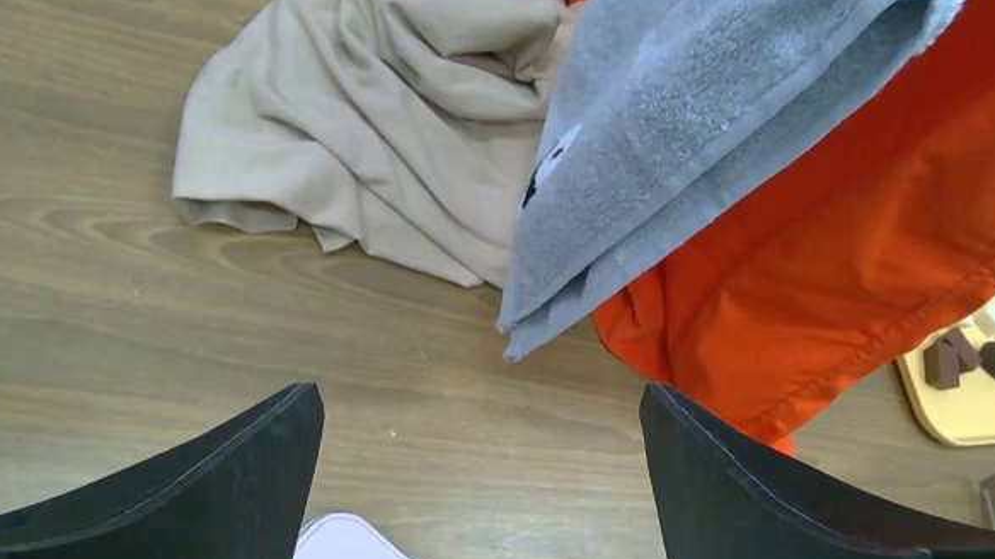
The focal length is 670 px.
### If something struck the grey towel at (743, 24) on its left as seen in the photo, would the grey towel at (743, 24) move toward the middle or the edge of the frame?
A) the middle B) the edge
B

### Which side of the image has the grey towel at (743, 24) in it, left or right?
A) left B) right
B

